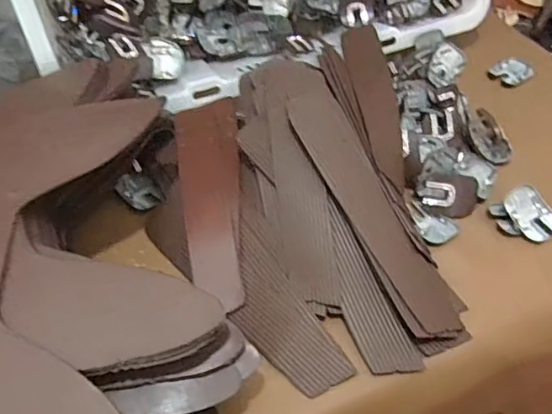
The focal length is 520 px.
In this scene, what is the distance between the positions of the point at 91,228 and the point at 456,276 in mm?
253

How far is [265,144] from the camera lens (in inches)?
14.31

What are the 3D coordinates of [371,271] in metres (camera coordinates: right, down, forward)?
(0.059, 0.040, 0.323)

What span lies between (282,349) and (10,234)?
0.164m

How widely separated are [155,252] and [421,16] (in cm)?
32.0

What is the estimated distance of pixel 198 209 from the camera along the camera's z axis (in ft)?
1.183

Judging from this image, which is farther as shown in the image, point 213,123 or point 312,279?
point 213,123

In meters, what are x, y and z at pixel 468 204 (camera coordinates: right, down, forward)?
(0.138, -0.002, 0.376)

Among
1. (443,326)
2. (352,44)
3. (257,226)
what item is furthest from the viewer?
(352,44)

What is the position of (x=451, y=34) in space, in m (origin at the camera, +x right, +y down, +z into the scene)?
(0.162, -0.159, 0.484)

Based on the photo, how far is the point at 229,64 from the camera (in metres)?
0.459

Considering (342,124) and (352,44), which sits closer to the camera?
(342,124)

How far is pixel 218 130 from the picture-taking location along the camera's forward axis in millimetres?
398

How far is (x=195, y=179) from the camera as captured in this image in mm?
374

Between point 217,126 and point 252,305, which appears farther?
point 217,126

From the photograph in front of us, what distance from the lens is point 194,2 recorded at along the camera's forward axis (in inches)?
20.27

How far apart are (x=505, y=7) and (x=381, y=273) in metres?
0.416

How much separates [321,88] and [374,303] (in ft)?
0.499

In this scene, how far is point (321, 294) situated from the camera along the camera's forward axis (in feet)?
1.069

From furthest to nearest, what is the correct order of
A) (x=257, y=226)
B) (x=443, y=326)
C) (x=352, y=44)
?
(x=352, y=44) → (x=257, y=226) → (x=443, y=326)

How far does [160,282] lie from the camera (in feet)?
0.826

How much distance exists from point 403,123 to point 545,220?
0.120m

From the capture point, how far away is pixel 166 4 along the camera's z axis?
1.697 feet
